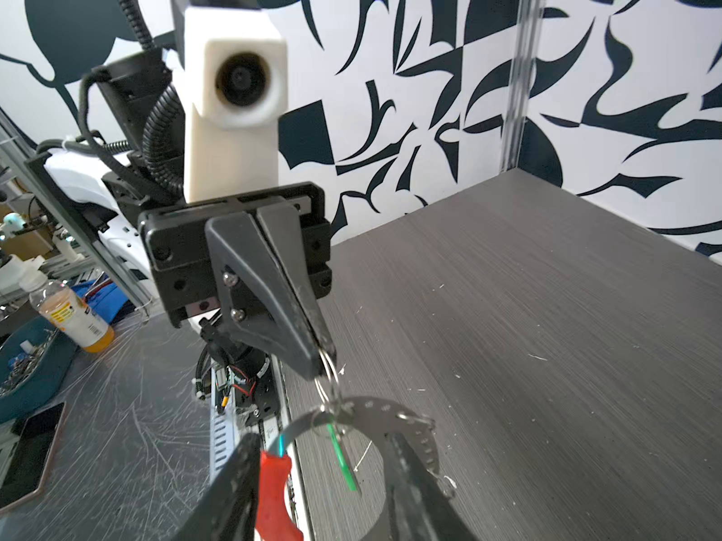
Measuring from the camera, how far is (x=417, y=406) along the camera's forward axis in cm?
45.0

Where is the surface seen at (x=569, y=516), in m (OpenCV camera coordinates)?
(0.218, 0.245, 0.349)

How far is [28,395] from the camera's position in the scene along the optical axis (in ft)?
1.63

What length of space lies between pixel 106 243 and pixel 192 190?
15.82 inches

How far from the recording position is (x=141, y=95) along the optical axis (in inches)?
6.69

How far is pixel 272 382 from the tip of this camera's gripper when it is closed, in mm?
441

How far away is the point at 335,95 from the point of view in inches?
25.24

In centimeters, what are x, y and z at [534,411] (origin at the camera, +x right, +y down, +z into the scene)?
(22.3, 17.4, 42.7)

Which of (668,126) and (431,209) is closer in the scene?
(668,126)

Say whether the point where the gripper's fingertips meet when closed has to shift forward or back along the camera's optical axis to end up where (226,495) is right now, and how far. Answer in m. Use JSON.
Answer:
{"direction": "back", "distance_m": 0.029}

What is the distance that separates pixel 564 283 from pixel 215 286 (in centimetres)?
58.9

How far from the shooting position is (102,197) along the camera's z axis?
0.33 m

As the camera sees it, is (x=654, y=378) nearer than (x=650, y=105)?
Yes

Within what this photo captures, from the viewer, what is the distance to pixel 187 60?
0.10 metres

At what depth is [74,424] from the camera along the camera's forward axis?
1.626ft

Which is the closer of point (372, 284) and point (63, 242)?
point (372, 284)

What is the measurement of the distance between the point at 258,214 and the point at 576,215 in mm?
734

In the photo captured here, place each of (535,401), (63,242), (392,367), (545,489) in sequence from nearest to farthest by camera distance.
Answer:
(545,489) → (535,401) → (392,367) → (63,242)

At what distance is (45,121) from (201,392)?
52.3cm

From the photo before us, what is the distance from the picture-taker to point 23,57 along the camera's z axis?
1.370ft

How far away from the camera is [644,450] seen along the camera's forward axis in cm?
38.5

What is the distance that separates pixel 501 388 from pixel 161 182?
0.47 meters

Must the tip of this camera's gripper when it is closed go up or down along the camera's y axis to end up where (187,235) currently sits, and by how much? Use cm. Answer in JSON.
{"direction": "up", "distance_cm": 6.7}

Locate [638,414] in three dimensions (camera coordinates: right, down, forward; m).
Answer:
(0.332, 0.163, 0.413)

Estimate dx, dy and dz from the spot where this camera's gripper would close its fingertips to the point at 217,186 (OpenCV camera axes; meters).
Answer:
(-0.061, -0.092, 0.055)

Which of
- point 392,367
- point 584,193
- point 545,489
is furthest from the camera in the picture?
point 584,193

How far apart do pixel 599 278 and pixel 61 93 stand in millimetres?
957
